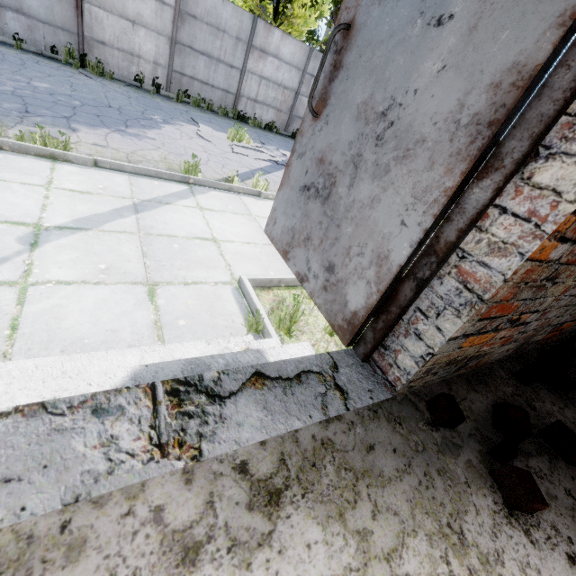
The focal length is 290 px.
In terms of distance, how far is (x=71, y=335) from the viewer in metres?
2.32

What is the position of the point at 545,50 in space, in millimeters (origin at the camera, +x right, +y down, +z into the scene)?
(739, -679, 825)

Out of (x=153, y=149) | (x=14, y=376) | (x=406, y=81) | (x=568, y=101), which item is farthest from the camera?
(x=153, y=149)

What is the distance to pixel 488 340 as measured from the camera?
4.74ft

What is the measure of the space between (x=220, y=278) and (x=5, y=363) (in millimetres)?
2125

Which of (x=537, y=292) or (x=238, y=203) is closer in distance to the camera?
(x=537, y=292)

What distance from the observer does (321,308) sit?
1.67m

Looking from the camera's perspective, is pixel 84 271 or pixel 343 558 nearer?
pixel 343 558

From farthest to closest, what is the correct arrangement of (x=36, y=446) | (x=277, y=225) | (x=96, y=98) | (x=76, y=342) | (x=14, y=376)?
1. (x=96, y=98)
2. (x=76, y=342)
3. (x=277, y=225)
4. (x=14, y=376)
5. (x=36, y=446)

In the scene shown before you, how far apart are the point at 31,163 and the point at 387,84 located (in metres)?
5.09

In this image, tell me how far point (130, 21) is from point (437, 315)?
1450 cm

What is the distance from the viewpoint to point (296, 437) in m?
1.03

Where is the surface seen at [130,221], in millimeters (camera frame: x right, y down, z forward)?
(-2109, -888, 3867)

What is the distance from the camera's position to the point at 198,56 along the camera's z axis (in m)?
11.6

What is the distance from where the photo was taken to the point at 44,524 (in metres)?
0.66

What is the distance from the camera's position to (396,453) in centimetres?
113

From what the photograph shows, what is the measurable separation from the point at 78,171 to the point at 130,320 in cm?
328

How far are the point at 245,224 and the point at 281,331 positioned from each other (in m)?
2.50

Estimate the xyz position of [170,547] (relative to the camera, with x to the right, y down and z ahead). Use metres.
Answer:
(-0.29, 0.63, 0.70)

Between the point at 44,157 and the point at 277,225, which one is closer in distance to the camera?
the point at 277,225

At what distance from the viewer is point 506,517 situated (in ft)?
3.54

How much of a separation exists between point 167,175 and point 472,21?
5.29 metres

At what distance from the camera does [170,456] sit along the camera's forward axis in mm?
848
